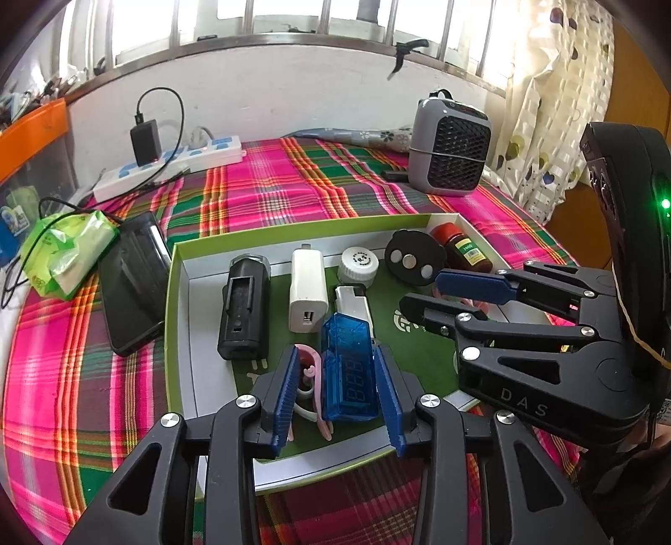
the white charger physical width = 2.0 centimetres
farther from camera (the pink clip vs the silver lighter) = The silver lighter
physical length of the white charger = 5.0 centimetres
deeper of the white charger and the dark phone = The dark phone
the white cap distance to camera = 17.5 centimetres
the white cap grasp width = 2.6 centimetres
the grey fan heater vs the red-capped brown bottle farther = The grey fan heater
